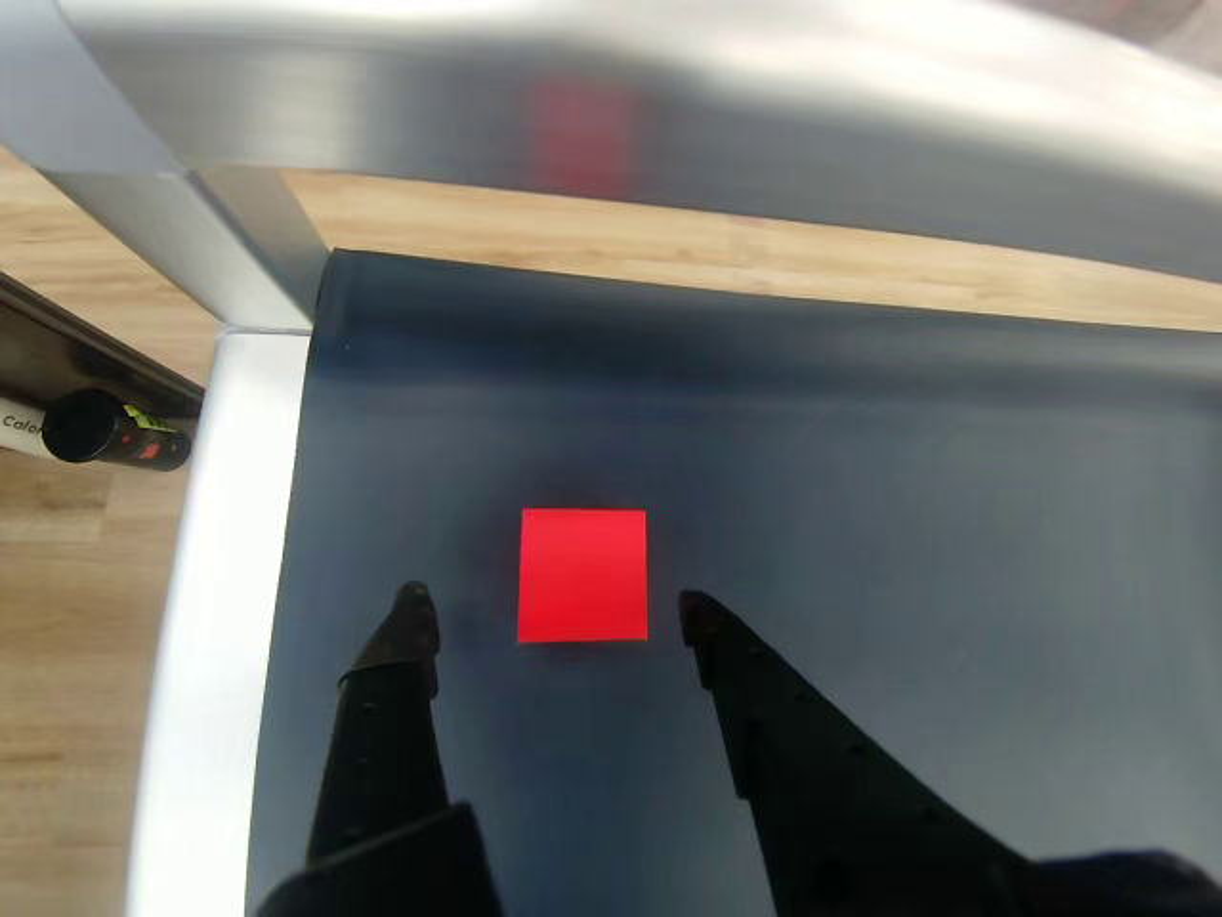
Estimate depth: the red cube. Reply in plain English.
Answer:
The camera is 0.109 m from the red cube.
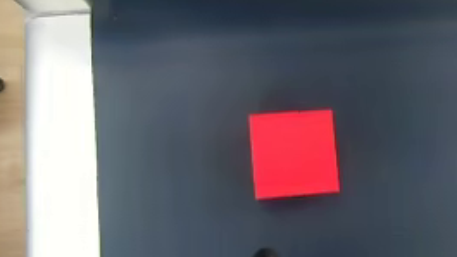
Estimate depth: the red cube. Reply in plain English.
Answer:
The camera is 0.151 m from the red cube.
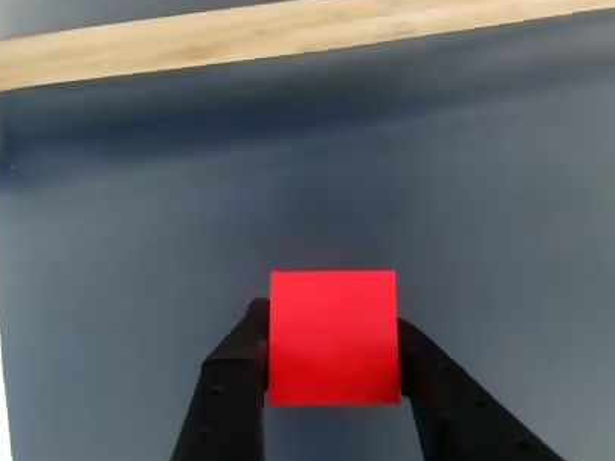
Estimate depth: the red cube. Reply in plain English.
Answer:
The camera is 0.112 m from the red cube.
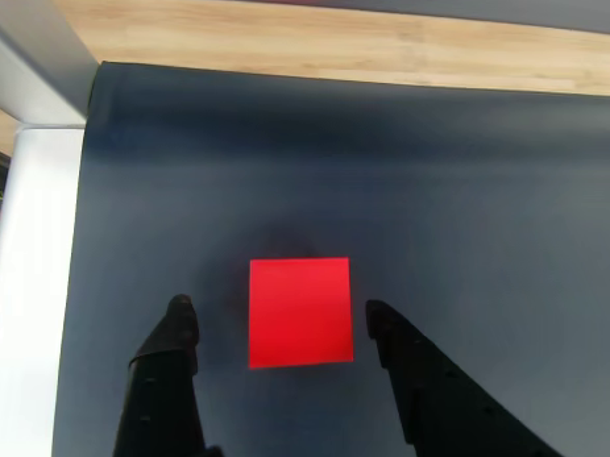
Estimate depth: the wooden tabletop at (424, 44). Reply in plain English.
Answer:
The camera is 1.098 m from the wooden tabletop.
